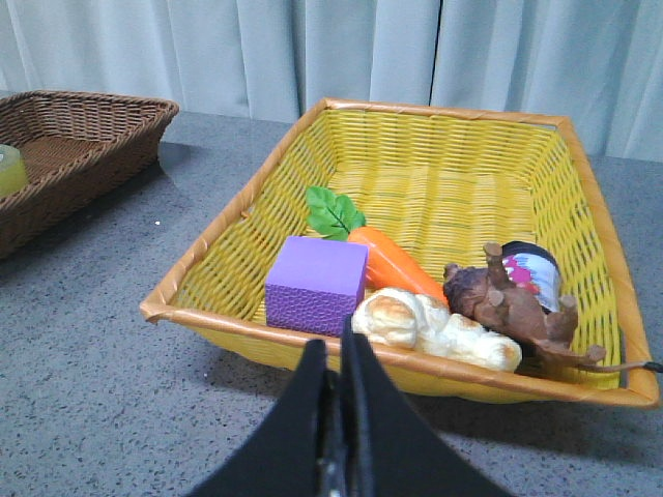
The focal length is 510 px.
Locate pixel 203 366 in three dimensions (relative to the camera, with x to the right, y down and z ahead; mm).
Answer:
(-87, 90, 356)

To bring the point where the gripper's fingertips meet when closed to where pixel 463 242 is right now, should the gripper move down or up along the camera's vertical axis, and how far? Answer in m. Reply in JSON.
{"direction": "up", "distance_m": 0.026}

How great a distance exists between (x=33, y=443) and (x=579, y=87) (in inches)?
27.61

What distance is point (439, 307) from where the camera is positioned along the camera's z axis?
12.74 inches

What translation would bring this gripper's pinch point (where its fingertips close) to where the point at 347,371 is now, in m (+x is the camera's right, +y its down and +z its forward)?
(0.001, -0.007, -0.022)

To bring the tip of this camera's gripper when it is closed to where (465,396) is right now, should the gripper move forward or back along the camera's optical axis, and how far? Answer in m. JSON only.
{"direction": "forward", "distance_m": 0.190}

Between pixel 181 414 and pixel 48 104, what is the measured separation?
549 millimetres

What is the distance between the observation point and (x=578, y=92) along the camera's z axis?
2.224 ft

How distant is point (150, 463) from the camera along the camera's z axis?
0.960 feet

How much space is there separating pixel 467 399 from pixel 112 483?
20.8cm

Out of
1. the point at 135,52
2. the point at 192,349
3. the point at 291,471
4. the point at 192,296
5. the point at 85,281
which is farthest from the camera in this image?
the point at 135,52

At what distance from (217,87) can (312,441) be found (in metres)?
0.797

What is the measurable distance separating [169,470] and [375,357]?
0.782ft

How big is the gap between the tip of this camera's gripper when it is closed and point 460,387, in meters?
0.193

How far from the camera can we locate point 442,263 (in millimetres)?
457

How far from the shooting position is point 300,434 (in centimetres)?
7.5

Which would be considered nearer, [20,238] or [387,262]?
[387,262]

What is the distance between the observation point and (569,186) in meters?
0.468

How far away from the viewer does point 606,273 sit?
34.8cm

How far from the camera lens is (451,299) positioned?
13.29 inches

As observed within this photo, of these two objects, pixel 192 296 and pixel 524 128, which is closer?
pixel 192 296

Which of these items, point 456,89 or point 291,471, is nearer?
point 291,471

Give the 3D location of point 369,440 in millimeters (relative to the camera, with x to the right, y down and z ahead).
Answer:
(6, 29, 73)

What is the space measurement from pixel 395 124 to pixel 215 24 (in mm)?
340

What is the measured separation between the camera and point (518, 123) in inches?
22.37

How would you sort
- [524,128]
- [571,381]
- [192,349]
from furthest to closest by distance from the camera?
[524,128] > [192,349] > [571,381]

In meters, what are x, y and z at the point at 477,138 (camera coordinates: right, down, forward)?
(0.170, -0.112, 0.584)
